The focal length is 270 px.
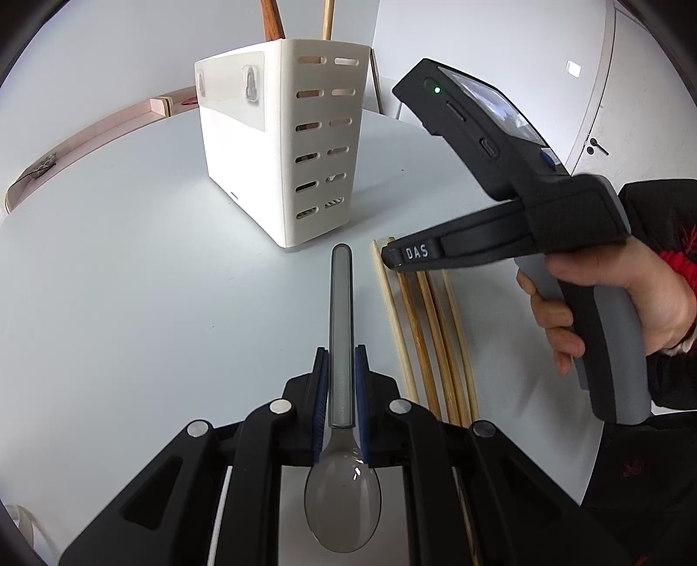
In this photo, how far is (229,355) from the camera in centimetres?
17.6

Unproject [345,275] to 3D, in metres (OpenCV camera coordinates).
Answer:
(0.001, -0.010, 0.149)

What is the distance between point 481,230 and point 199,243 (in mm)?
254

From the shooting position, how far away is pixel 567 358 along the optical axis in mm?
130

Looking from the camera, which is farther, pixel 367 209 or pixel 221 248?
pixel 367 209

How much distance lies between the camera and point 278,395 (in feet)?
0.534

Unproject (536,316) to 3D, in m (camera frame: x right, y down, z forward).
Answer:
(0.131, 0.016, 0.147)

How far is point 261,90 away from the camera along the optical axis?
127 millimetres

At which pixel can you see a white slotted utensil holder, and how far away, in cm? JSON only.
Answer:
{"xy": [278, 143], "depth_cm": 15.4}

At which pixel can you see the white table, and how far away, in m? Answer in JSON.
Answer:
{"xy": [130, 282], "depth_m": 0.202}

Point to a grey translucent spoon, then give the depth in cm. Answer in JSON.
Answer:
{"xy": [340, 296], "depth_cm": 14.2}

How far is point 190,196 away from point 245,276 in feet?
0.610

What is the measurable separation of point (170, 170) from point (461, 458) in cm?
51.5

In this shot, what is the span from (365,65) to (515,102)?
185.4cm

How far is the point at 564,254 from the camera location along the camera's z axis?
103 millimetres

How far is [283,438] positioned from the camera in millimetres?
72

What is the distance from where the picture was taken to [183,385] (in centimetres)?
15.5

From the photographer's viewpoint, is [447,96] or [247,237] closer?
[447,96]

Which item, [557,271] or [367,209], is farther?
[367,209]

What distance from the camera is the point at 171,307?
194 millimetres
